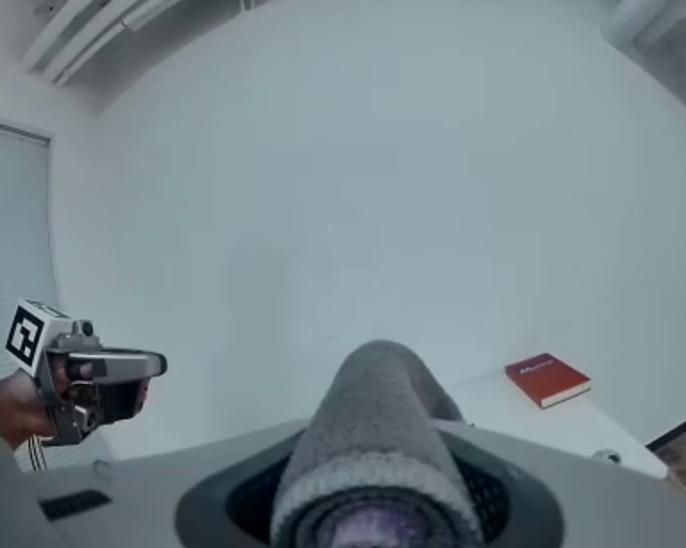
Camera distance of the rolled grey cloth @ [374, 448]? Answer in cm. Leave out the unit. 4.8
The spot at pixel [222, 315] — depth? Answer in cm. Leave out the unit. 103.5
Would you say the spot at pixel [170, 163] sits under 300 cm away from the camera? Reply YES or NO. YES
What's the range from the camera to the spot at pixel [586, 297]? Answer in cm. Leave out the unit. 73.0
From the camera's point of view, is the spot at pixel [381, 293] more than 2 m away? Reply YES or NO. NO
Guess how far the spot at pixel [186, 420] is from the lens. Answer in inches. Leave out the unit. 43.2
